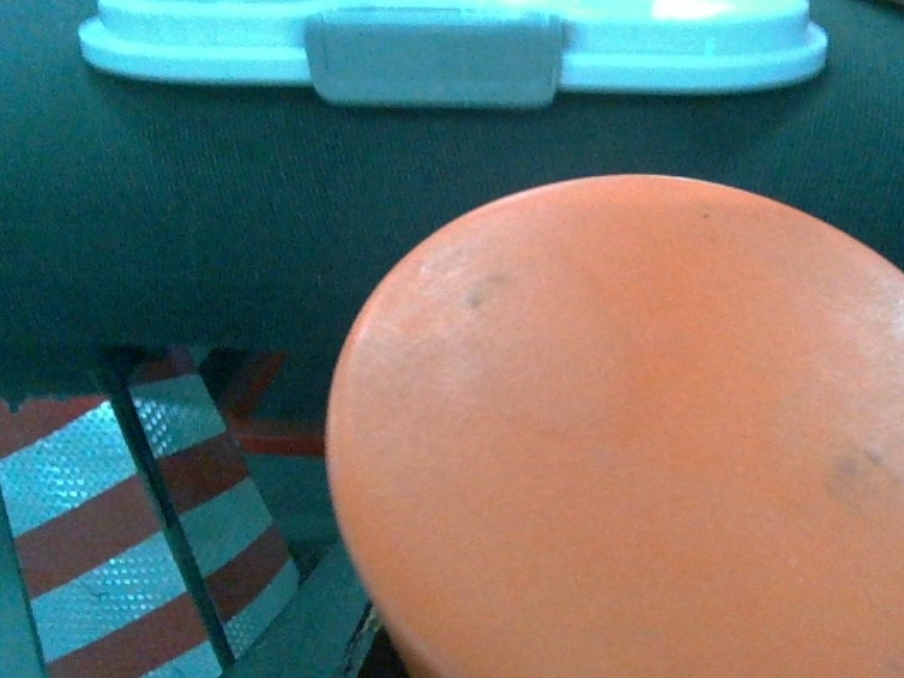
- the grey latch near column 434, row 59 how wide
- 2 cm.
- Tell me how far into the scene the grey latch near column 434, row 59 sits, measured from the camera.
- 17 cm.
